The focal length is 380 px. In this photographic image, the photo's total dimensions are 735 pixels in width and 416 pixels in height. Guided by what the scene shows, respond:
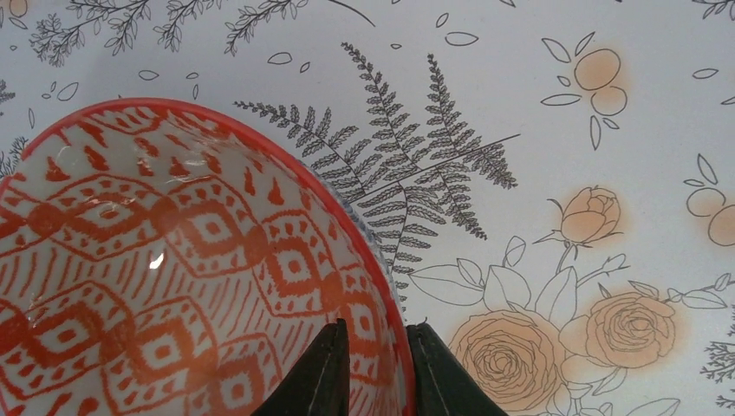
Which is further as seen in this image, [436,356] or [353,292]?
[353,292]

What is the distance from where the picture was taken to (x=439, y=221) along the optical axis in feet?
0.41

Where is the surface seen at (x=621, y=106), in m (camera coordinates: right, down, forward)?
(0.075, -0.030, 0.110)

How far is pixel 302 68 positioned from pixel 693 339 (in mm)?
153

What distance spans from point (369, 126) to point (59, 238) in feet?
0.31

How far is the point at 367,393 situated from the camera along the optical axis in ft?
0.36

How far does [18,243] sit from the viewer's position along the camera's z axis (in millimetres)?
95

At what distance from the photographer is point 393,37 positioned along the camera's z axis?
0.12m

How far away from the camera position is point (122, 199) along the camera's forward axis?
108 millimetres

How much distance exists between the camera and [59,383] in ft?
0.34

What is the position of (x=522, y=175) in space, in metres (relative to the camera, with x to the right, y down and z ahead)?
(0.049, -0.010, 0.118)

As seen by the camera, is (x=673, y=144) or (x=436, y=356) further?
(x=673, y=144)

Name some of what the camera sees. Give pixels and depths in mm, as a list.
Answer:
- orange-patterned bowl (156, 269): 122 mm

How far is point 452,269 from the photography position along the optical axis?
12.7 centimetres

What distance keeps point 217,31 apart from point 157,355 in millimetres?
112

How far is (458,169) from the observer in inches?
4.79

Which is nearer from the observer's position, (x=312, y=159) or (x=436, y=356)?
(x=436, y=356)

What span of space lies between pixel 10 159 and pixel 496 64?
0.19 m
